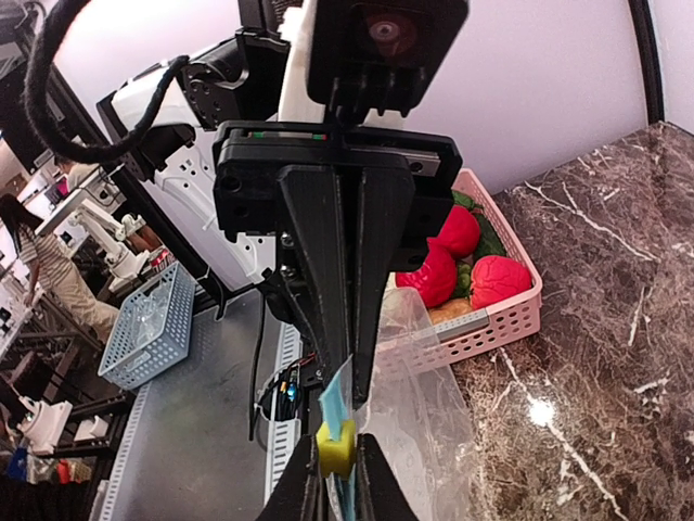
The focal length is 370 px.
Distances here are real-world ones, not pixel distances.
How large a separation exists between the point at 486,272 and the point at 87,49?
2.339 ft

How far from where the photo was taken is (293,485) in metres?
0.067

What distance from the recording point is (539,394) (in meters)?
0.326

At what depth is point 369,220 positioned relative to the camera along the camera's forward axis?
121 millimetres

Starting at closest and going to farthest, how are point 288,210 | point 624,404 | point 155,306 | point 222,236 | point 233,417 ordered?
point 288,210 < point 624,404 < point 233,417 < point 222,236 < point 155,306

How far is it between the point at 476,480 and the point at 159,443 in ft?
1.666

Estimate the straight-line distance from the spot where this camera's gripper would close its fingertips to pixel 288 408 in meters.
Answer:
0.418

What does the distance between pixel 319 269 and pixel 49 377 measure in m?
3.142

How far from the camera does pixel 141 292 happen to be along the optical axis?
2.865 ft

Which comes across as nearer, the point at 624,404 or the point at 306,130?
the point at 306,130

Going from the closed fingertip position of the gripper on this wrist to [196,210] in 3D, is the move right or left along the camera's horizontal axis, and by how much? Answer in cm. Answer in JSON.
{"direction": "left", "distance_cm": 17.3}

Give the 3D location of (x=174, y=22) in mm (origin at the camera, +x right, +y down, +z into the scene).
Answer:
(-261, -382, 471)

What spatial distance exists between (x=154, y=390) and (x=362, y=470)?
73.0cm

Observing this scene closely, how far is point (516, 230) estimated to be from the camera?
51.5 cm

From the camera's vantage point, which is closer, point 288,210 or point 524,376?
point 288,210

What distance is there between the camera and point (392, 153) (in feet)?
0.441

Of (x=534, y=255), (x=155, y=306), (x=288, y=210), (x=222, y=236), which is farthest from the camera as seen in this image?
(x=155, y=306)

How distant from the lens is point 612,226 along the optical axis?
419 millimetres

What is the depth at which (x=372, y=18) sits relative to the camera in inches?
2.99

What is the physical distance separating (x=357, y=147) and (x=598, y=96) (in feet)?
2.235

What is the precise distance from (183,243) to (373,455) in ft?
2.320

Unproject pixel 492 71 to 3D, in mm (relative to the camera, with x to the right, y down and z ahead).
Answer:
(258, -314, 522)

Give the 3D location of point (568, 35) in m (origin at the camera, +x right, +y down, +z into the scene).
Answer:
(0.404, -0.393, 0.476)

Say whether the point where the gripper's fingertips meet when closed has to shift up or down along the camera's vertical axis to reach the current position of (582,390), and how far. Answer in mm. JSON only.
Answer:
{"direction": "down", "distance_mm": 77}

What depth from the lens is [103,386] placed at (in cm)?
226.5

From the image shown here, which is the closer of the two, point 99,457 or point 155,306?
point 99,457

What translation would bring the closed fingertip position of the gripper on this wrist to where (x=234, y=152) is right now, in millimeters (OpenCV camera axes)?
(-36, -90, 30)
